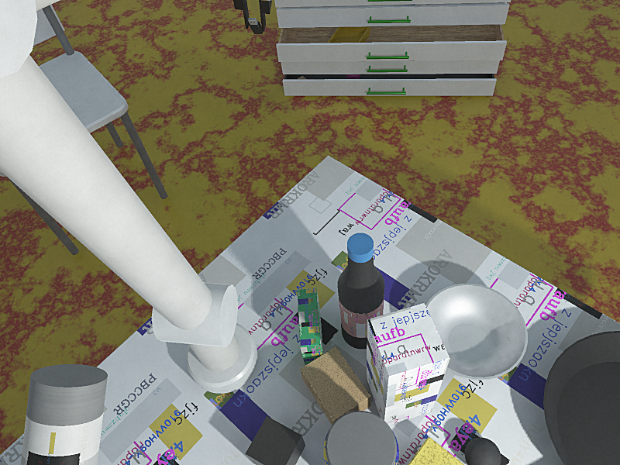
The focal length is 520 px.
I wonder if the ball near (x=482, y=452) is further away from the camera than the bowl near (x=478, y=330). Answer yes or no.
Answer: no
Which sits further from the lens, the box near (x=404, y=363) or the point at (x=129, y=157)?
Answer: the point at (x=129, y=157)
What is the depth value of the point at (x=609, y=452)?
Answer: 65.3 centimeters
